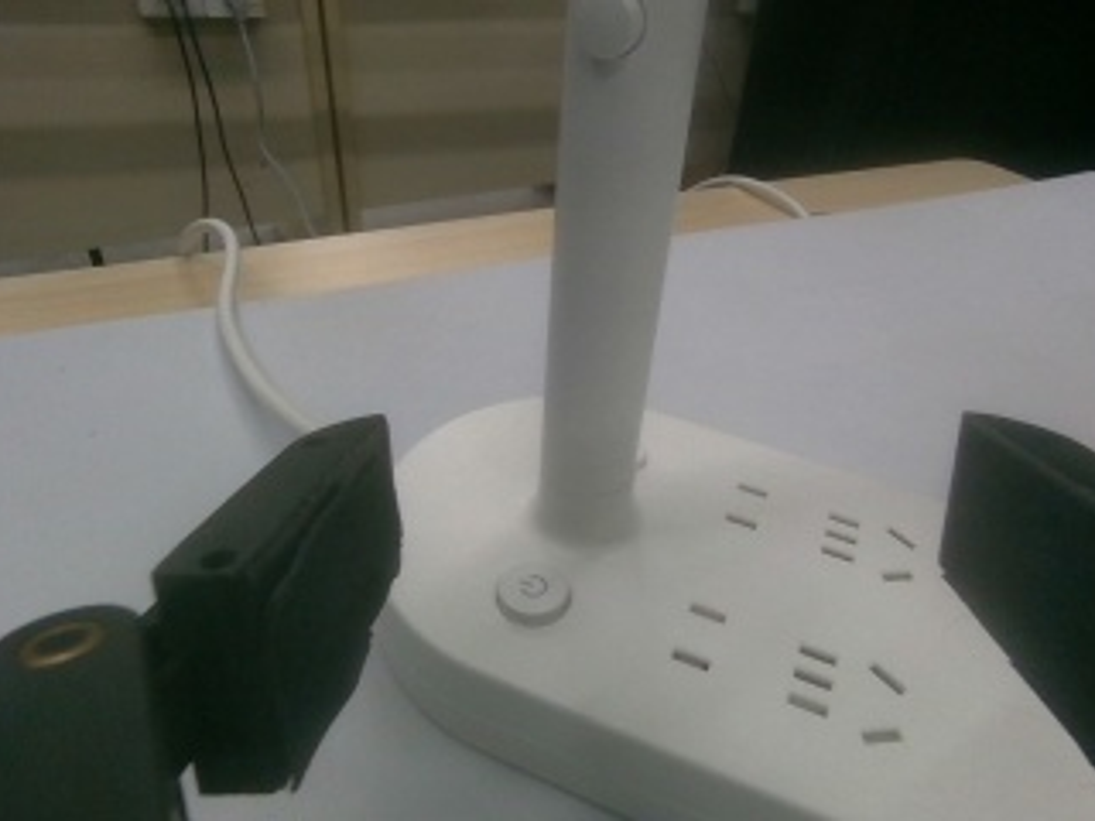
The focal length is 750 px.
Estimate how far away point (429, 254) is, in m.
0.397
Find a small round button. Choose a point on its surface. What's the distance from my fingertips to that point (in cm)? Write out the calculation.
Where the fingertips would meet: pixel (662, 460), depth ≈ 11.4 cm
Small round button: pixel (535, 593), depth ≈ 15.9 cm
Ahead = object depth − fingertip depth = 15.9 − 11.4 = 4.5 cm
Right of the fingertips ≈ -2.3 cm
Down from the fingertips ≈ 3.1 cm
Straight-line distance = √(ahead² + right² + down²) = √(4.5² + (-2.3)² + 3.1²) = 5.9 cm
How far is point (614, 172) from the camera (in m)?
0.124
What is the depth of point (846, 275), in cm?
37.5
